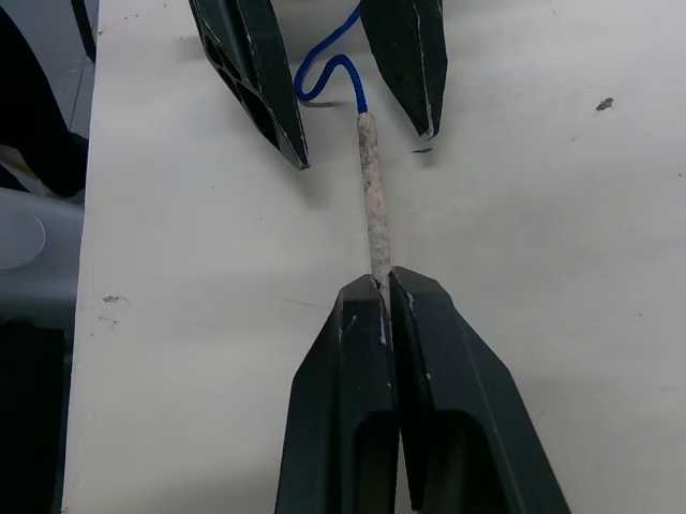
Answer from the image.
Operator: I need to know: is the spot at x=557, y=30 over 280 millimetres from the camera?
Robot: no
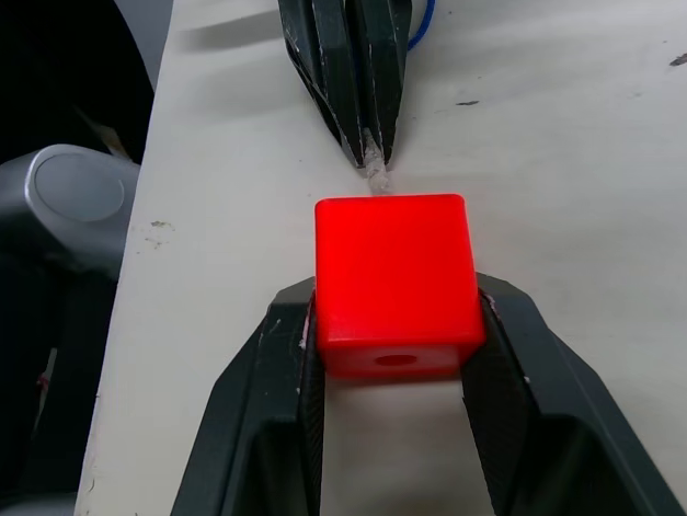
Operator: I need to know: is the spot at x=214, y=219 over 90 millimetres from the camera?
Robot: yes
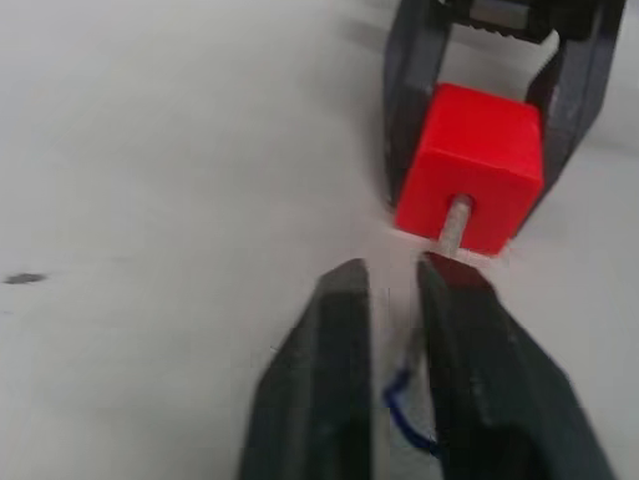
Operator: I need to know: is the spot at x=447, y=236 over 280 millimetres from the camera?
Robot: no
